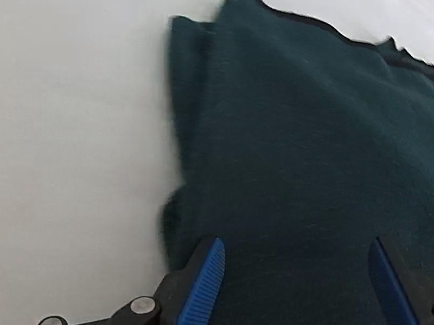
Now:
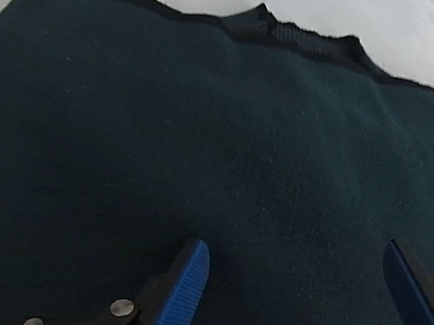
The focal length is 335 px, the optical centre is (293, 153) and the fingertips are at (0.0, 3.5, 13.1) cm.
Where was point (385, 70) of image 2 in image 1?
out of view
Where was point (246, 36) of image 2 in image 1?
[392, 60]
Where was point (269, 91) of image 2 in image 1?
[419, 100]
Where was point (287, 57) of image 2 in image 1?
[420, 76]
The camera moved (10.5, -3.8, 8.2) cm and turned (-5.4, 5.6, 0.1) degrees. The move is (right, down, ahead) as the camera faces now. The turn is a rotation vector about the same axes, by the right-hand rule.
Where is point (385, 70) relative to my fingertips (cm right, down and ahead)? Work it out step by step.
Match in image 1: out of view, so can't triangulate
Estimated depth ≈ 34.2 cm
Right of the camera ≈ 10.0 cm
Down from the camera ≈ -9.0 cm
From the fingertips = (right, down, depth) - fingertips = (10.0, -9.0, 34.2) - (0.0, 3.5, 13.1) = (10.0, -12.5, 21.1) cm
Between the fingers? no
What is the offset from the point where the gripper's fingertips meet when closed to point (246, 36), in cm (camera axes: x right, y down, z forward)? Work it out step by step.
Match in image 1: (392, 60)
Lens distortion: too large to triangulate
Estimated depth ≈ 24.1 cm
Right of the camera ≈ -3.5 cm
Down from the camera ≈ -8.9 cm
From the fingertips = (right, down, depth) - fingertips = (-3.5, -8.9, 24.1) - (0.0, 3.5, 13.1) = (-3.5, -12.4, 11.0) cm
Between the fingers? no
